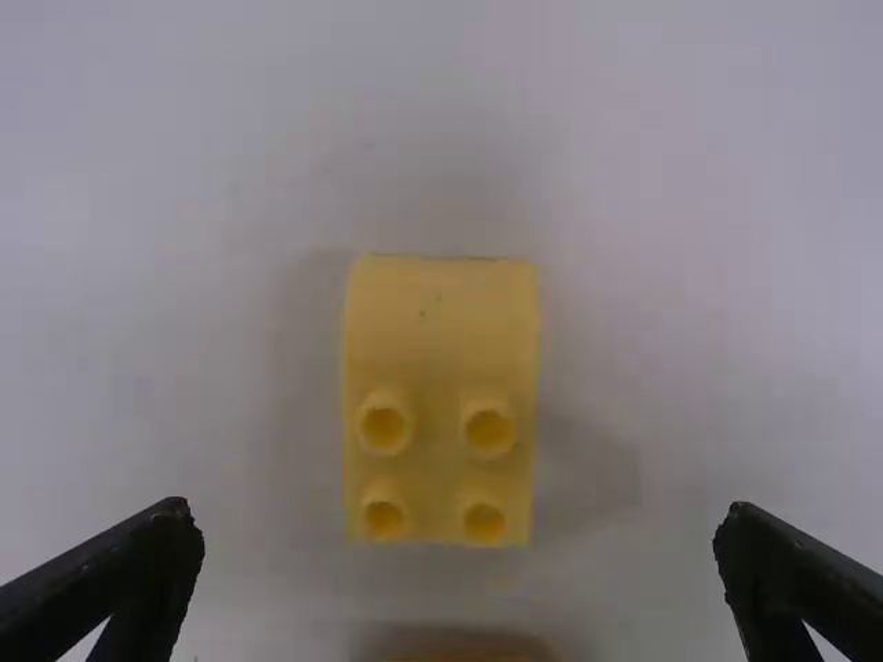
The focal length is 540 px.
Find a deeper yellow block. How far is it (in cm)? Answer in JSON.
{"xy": [439, 331], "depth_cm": 8.3}
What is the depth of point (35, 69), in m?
0.093
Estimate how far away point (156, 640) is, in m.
0.082
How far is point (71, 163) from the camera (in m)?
0.097
